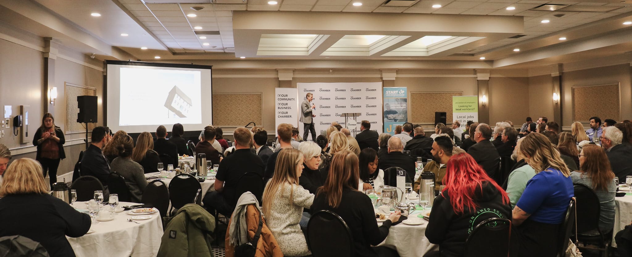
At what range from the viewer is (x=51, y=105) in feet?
28.3

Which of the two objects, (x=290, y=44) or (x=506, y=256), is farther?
(x=290, y=44)

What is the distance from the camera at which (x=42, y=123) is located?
745 cm

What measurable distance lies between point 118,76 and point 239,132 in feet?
22.3

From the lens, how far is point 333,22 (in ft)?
26.6

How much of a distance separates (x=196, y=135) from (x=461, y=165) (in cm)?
992

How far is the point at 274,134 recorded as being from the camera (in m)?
14.2

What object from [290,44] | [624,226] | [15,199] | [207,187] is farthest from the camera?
[290,44]

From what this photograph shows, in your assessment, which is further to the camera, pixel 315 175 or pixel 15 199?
pixel 315 175

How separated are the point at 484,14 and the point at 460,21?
1.50ft

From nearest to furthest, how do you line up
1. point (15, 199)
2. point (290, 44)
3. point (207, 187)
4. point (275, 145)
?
point (15, 199), point (207, 187), point (275, 145), point (290, 44)

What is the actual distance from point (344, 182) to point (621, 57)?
41.5 ft

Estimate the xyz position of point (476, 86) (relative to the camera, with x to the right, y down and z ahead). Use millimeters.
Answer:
(5708, -1500, 15125)

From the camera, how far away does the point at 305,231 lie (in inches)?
121

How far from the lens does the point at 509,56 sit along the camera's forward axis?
536 inches

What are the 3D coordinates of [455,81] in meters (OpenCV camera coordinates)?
(4.90, -1.64, 15.03)

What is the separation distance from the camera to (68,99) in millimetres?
9477

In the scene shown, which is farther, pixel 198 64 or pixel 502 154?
pixel 198 64

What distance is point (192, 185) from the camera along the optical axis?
15.3 ft

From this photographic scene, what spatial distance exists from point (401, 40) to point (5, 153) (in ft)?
26.4

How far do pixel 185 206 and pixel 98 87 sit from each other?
10055 millimetres

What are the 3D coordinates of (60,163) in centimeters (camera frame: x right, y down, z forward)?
(-538, 74, 900)

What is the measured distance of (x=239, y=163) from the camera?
4324 millimetres
